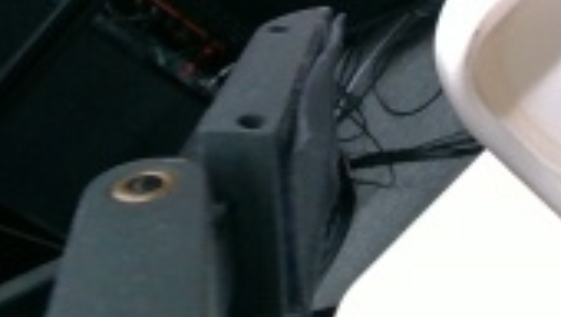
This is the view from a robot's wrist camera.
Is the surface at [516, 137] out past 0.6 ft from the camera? No
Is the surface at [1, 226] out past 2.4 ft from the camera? Yes
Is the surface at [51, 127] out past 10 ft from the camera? No
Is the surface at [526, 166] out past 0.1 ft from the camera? Yes
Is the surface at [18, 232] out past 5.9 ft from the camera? No
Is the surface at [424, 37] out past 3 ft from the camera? Yes
